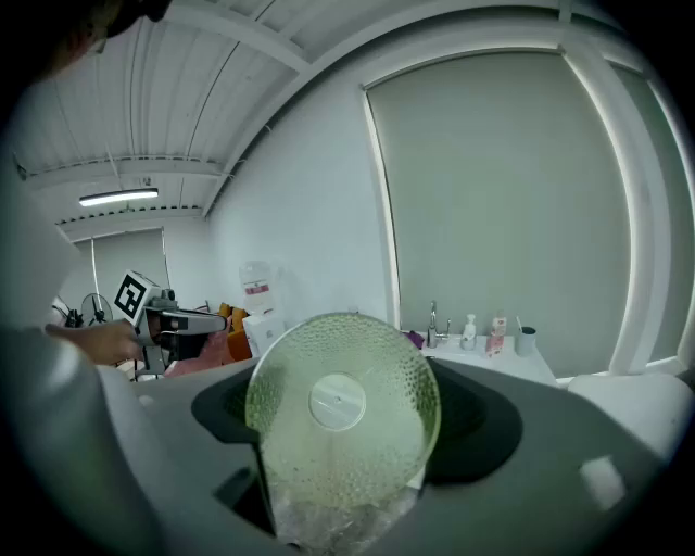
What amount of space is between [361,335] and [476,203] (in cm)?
97.2

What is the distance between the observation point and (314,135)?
95.3cm

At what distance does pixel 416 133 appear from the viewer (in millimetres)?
751

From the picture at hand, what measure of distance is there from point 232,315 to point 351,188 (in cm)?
253.8

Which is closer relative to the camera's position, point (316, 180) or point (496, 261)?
point (496, 261)

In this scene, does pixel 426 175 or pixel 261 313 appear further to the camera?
pixel 261 313

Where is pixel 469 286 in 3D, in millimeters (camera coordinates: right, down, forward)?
(665, 42, 773)

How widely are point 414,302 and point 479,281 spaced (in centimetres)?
39.7

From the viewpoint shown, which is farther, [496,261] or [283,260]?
[283,260]

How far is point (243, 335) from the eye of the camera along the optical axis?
175.7 centimetres

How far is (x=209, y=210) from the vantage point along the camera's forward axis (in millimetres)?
2860

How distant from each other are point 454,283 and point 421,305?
0.773ft

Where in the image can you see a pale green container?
[342, 418]

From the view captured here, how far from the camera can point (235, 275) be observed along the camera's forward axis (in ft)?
7.32

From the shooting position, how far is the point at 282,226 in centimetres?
131.7

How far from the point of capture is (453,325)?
853 millimetres

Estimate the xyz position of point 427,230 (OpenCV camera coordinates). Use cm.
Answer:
(45.3, -27.1, 85.9)

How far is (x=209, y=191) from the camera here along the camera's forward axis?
223.4 cm
